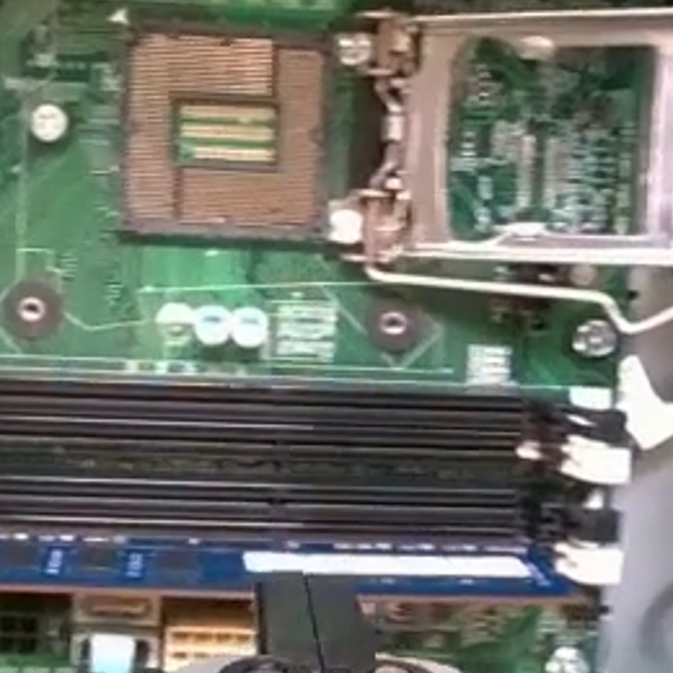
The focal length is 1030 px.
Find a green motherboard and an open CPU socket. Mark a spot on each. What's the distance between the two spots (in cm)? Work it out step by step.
Green motherboard: at (24, 249), depth ~ 21.0 cm
Open CPU socket: at (229, 133), depth ~ 20.8 cm
Difference across the image ~ 4.8 cm
Depth difference = 21.0 - 20.8 = 0.2 cm
Distance = sqrt(difference across the image**2 + depth difference**2) = sqrt(4.8**2 + 0.2**2) = 4.8 cm
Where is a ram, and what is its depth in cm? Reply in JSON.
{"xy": [218, 565], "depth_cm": 19.7}
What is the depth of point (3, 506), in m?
0.210
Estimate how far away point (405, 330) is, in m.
0.215
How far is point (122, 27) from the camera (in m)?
0.206
